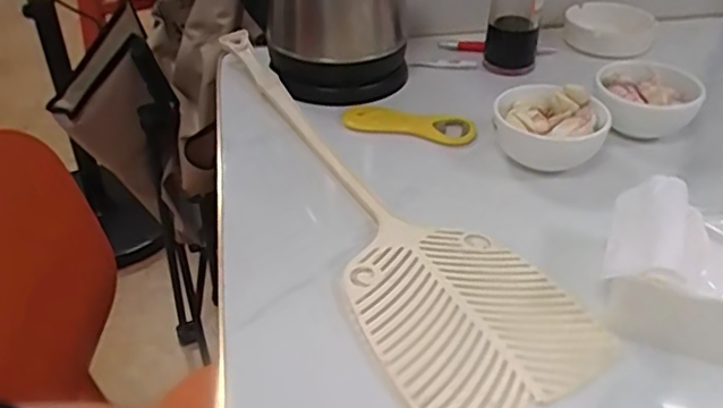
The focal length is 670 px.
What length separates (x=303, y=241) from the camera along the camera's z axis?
0.826 metres

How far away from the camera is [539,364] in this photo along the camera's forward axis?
0.419 meters

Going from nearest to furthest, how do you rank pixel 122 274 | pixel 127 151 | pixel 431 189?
pixel 431 189 < pixel 127 151 < pixel 122 274

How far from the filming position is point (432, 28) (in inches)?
34.31

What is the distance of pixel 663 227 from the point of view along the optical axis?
1.382 ft

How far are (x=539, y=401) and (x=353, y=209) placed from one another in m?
0.454

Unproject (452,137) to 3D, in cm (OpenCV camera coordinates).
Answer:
(8.9, -6.4, 64.9)

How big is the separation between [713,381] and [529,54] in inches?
17.49

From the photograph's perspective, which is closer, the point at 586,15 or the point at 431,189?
the point at 431,189

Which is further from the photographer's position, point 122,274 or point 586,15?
point 122,274

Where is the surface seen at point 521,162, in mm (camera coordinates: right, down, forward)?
(144, -37, 598)

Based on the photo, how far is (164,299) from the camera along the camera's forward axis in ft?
4.720

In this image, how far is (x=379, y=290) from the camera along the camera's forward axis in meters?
0.462

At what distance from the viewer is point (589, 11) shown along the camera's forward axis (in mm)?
843

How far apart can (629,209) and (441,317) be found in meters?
0.149

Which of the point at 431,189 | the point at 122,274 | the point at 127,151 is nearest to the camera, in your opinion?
the point at 431,189

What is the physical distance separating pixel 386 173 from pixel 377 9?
0.552 ft

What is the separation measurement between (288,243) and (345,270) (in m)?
0.349

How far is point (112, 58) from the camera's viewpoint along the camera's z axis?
100.3cm

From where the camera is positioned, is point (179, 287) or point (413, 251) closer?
point (413, 251)

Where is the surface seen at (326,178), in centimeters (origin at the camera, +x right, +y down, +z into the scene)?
(-3.9, -2.9, 75.8)

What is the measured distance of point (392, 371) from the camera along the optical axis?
0.411 m

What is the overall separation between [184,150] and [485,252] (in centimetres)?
54.3
